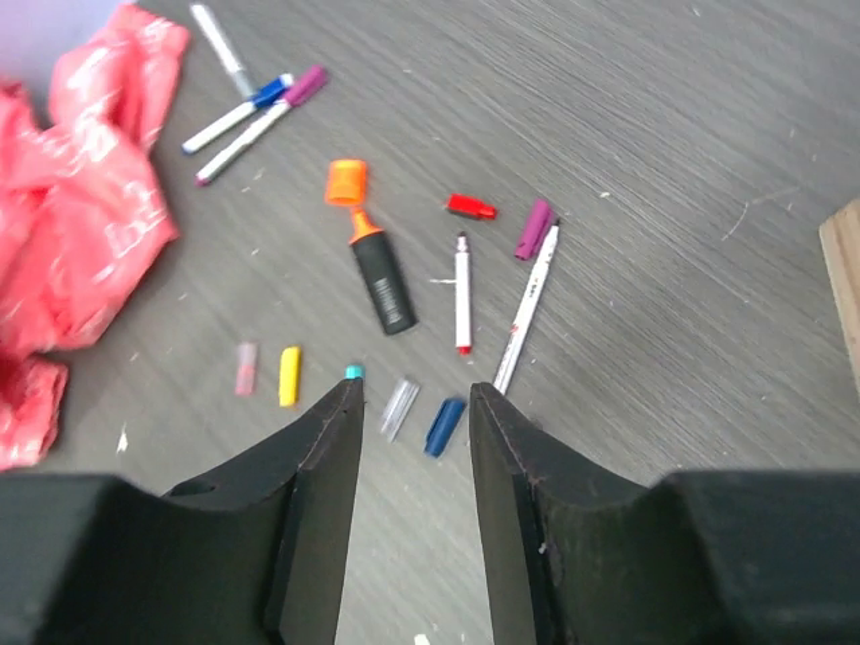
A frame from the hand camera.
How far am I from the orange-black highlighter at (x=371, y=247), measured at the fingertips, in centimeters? 24.3 centimeters
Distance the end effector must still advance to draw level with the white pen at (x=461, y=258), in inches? 7.6 inches
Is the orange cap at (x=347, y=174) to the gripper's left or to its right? left
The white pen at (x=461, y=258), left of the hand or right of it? right
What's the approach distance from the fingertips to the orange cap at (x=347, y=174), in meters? 0.261 meters
